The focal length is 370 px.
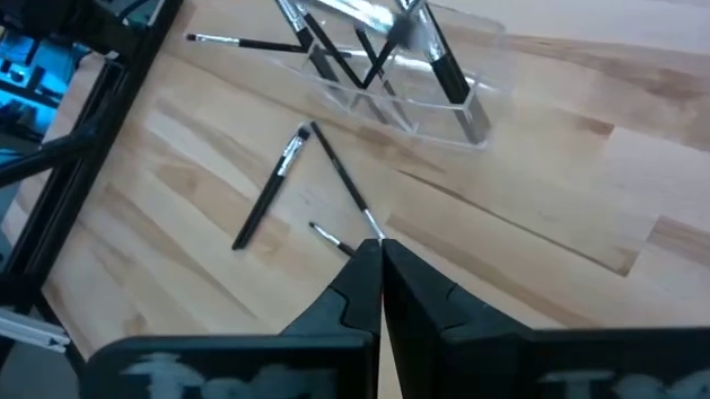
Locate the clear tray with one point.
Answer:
[387, 91]

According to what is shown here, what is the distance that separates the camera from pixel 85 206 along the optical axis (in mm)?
497

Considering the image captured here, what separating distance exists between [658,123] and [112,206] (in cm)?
56.4

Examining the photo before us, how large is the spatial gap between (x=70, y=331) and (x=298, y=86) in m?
0.426

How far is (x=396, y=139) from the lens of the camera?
1.007ft

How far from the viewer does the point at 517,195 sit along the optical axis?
257 mm

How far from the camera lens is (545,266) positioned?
9.50 inches

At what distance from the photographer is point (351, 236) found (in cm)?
30.8

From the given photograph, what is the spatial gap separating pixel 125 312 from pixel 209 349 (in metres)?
0.473

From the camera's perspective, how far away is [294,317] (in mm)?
318

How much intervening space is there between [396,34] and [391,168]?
4.36 inches

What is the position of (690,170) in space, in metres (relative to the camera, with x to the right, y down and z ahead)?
(0.200, -0.017, 0.217)

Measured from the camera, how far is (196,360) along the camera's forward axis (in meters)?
0.035

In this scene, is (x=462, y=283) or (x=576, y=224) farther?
(x=462, y=283)

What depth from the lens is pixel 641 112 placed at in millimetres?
234

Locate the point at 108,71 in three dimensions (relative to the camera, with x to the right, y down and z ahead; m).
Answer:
(-0.340, -0.177, 0.494)

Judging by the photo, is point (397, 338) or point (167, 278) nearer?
point (397, 338)

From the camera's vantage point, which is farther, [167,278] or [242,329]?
[167,278]
